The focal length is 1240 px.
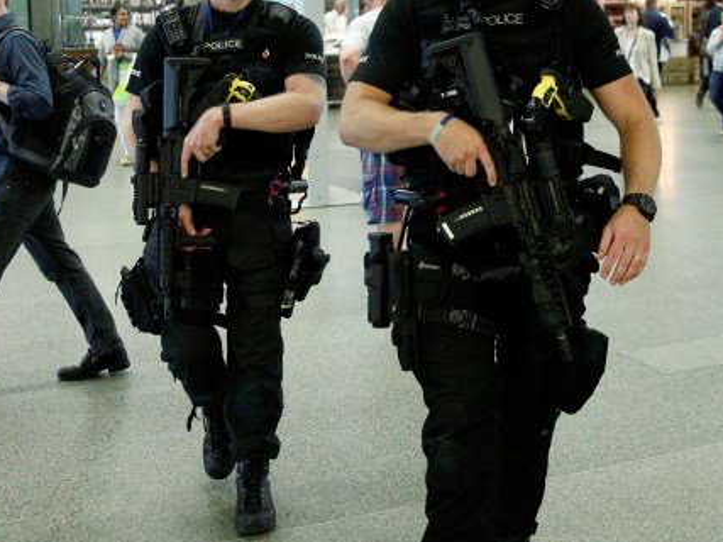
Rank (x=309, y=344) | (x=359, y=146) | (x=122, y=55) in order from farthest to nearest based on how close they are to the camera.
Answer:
1. (x=122, y=55)
2. (x=309, y=344)
3. (x=359, y=146)

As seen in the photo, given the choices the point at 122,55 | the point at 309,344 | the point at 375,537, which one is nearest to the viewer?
the point at 375,537

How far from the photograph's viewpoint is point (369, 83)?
2.91m

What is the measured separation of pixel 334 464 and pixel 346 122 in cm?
164

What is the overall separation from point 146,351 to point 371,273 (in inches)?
120

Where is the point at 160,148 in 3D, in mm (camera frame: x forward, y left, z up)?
(3727, 592, 364)

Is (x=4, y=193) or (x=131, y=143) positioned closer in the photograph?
(x=131, y=143)

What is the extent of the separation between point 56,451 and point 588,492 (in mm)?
1865

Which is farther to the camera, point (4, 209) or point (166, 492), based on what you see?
point (4, 209)

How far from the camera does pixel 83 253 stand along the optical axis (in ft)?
27.0

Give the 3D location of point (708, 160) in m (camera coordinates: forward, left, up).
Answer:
(12.69, -3.62, 1.16)

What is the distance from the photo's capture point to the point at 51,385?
17.3ft

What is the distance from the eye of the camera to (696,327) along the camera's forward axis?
589cm

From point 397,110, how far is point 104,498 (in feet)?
5.84

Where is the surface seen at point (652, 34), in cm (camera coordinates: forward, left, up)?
(1514, -362, 294)

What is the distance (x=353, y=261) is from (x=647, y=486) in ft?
13.1

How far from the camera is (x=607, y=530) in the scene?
3.54 m

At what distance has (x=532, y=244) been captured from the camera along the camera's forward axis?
271cm

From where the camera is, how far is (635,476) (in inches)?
156

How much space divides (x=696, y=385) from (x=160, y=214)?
2404 millimetres

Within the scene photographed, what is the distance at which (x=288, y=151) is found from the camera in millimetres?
3764

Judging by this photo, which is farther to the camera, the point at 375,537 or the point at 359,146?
the point at 375,537

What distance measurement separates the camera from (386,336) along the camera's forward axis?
19.3 ft
